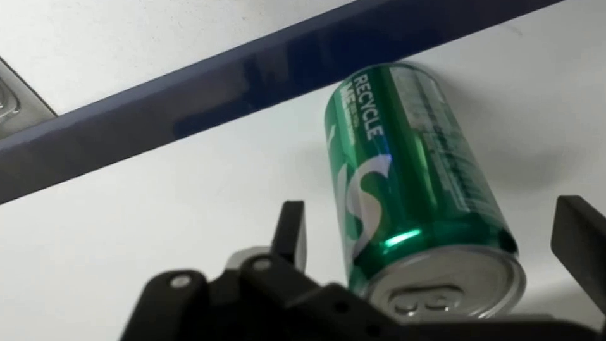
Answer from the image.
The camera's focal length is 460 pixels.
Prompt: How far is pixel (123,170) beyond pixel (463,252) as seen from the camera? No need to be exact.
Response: 10 centimeters

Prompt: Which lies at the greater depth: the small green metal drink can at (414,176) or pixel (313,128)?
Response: pixel (313,128)

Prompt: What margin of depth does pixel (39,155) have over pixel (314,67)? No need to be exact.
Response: 4 centimeters

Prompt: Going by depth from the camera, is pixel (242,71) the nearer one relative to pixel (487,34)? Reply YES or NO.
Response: NO

